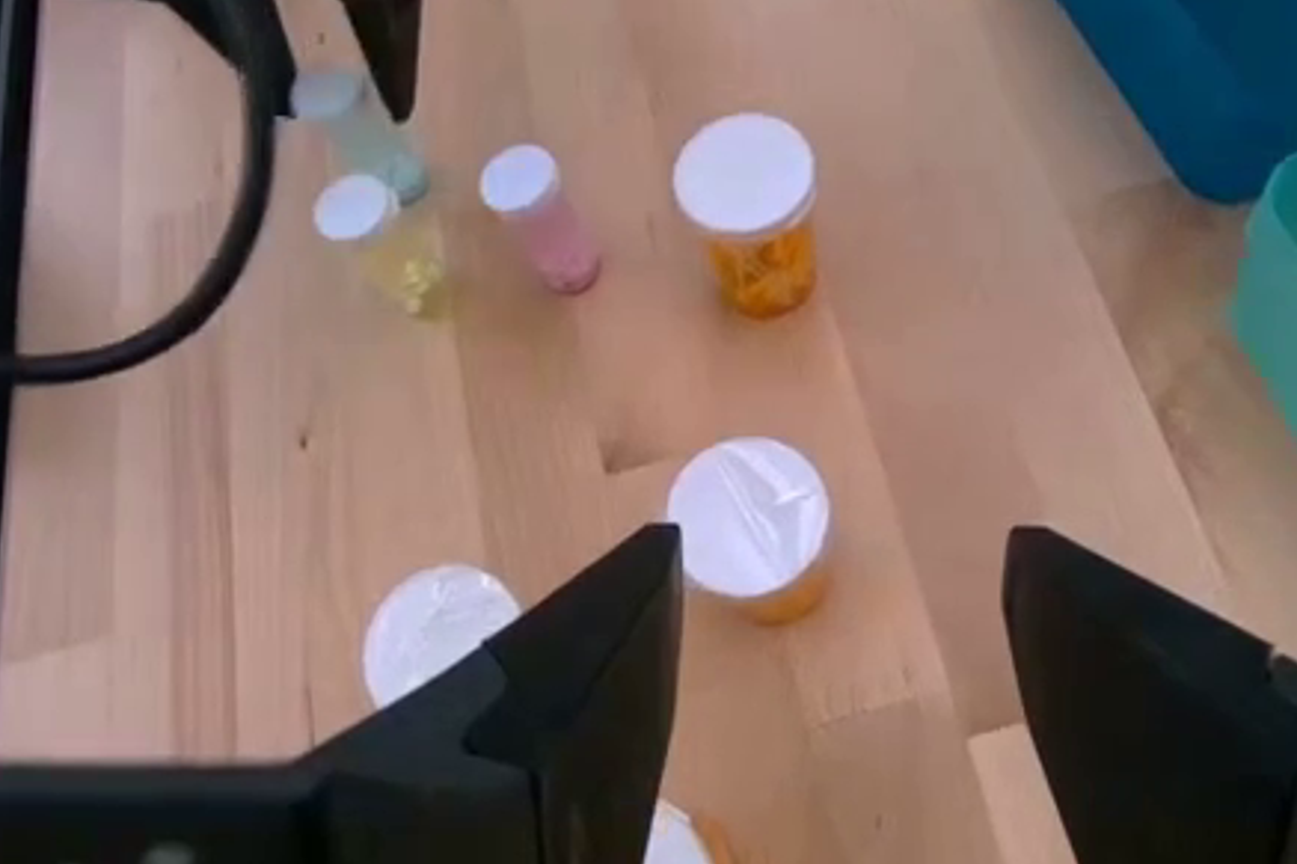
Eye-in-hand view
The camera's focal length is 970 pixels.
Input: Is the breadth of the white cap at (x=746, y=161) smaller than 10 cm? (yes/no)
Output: Yes
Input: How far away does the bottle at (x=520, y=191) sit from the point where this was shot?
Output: 31.8 cm
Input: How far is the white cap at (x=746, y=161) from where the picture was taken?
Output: 30.9 cm
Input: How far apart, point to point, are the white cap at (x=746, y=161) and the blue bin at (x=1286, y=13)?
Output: 24.0 cm
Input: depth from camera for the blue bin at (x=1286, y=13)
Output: 38.3 cm
